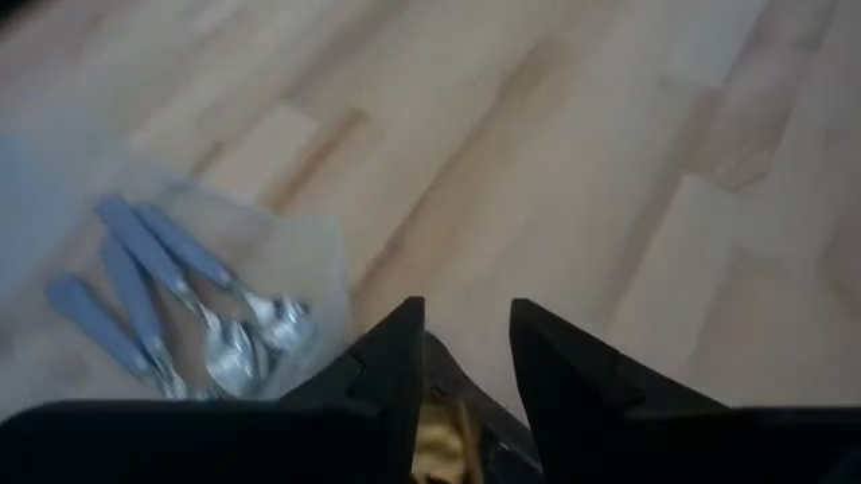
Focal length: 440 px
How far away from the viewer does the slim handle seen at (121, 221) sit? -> about 0.27 meters
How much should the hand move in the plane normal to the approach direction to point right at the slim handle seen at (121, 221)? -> 0.21 meters to the left / 0.02 meters down
